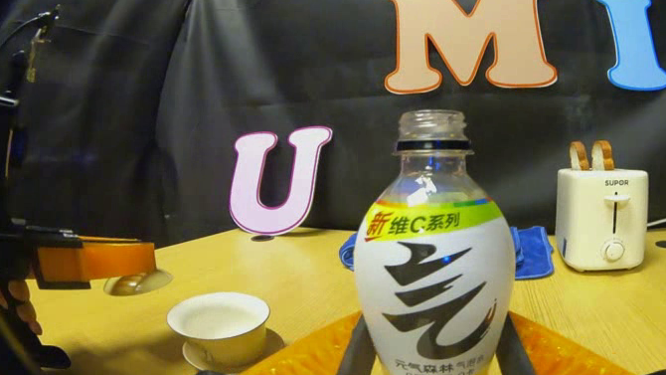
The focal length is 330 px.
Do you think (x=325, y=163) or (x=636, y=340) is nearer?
(x=636, y=340)

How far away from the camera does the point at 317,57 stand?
0.73m

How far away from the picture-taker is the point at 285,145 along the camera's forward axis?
0.81m

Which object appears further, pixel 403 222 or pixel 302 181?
pixel 302 181

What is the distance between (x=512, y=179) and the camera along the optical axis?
1.948 ft

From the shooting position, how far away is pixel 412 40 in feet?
2.04

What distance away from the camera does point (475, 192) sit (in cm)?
10.4

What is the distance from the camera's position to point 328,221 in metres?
0.80

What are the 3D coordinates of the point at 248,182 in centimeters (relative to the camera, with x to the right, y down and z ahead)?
(-23.2, -1.3, 84.0)

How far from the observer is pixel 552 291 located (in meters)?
0.33

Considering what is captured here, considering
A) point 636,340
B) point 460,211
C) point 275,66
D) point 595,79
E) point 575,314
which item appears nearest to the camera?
point 460,211

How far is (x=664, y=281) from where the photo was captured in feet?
0.78

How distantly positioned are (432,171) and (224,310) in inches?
11.10

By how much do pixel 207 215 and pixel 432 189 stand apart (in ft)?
3.25

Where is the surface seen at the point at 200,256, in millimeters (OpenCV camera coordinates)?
(-304, 165, 650)

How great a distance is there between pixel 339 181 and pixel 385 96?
0.25 m

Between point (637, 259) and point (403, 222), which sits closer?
point (403, 222)

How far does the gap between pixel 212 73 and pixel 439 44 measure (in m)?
0.70

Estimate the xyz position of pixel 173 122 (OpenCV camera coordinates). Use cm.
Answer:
(-53.8, -22.0, 92.6)

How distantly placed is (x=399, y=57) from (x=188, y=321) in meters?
0.66

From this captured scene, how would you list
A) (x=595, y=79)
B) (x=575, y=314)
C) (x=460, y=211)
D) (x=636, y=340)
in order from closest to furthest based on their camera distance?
1. (x=460, y=211)
2. (x=636, y=340)
3. (x=575, y=314)
4. (x=595, y=79)

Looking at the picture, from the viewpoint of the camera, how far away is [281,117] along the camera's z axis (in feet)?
2.64

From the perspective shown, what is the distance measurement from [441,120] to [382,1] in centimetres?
70.7
